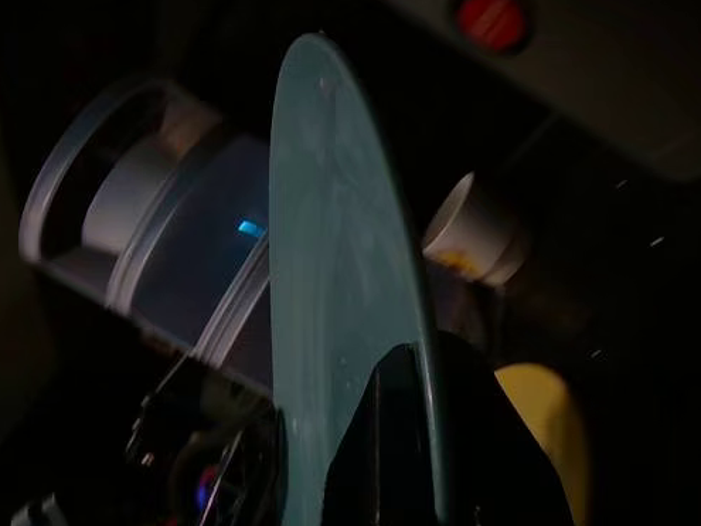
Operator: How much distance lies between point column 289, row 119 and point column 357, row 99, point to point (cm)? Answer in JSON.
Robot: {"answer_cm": 7.4}
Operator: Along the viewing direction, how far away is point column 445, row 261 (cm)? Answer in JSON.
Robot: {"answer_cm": 52.5}
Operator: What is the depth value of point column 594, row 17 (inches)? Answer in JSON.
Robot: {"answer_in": 11.6}
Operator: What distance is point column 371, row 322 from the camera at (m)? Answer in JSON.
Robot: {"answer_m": 0.141}
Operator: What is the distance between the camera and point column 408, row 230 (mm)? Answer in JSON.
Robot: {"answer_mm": 84}
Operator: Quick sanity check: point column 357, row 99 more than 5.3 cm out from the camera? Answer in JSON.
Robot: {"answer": true}
